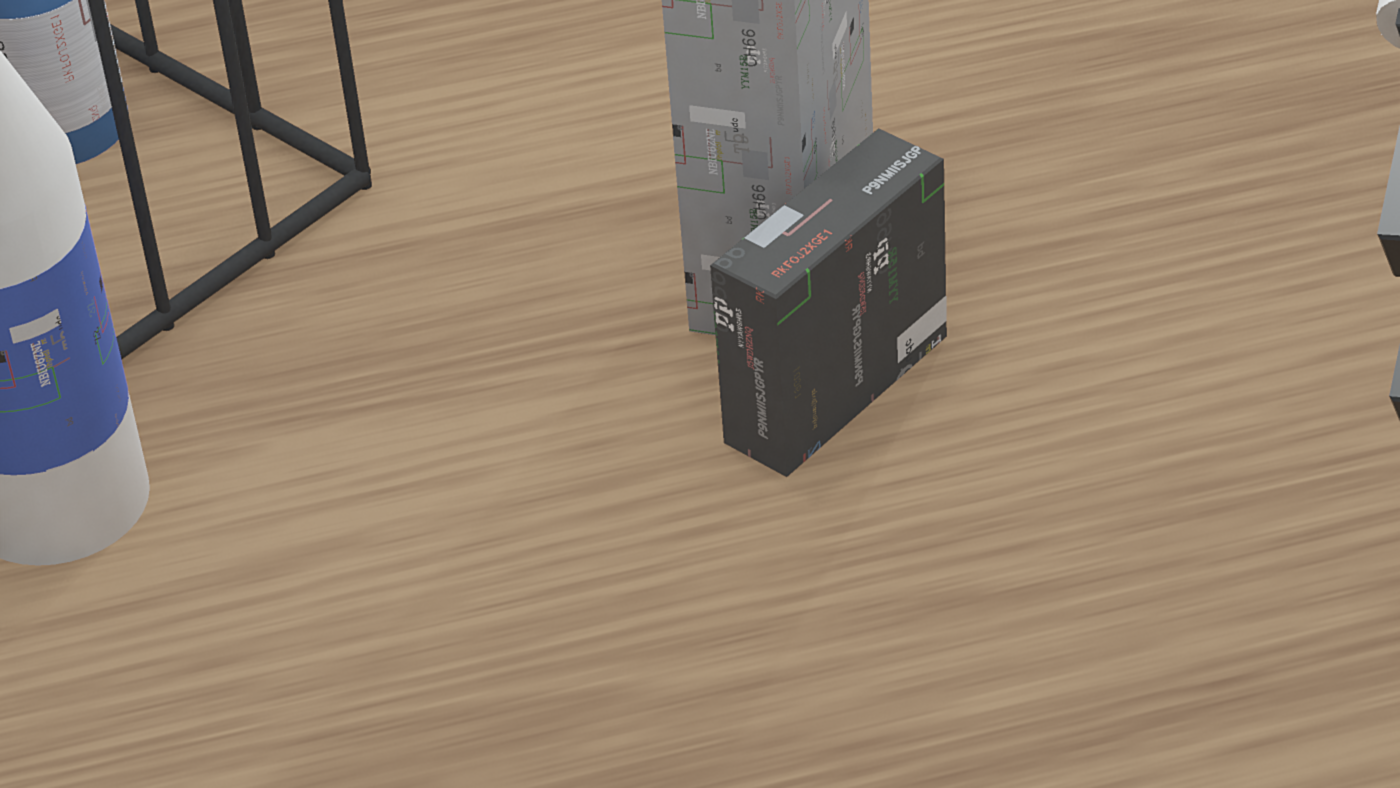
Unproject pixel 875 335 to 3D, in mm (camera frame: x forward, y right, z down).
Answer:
(1120, 56, -19)

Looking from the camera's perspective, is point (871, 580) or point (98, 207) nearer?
point (871, 580)

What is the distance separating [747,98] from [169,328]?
0.746ft

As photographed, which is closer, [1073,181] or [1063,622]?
[1063,622]

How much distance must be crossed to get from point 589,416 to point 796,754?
0.163 m

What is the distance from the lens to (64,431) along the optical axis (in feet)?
3.518

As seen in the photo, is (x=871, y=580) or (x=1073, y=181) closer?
(x=871, y=580)

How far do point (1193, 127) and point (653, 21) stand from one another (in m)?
0.207

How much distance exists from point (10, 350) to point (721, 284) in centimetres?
21.7

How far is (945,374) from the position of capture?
3.760 ft

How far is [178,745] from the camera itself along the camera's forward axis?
1046mm

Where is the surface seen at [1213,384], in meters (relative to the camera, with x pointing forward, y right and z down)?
(1.135, 0.167, -0.003)

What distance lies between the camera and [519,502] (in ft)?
3.655

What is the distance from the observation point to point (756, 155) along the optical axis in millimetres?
1107

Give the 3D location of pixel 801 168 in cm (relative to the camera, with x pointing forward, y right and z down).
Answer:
(110.5, 3.2, -7.2)

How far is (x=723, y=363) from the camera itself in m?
1.101

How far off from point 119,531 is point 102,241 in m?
0.150

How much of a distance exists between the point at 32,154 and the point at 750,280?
8.63 inches

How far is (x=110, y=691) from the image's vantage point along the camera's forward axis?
106.4cm

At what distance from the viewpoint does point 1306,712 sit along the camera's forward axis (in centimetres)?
102.9

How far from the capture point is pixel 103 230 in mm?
1227
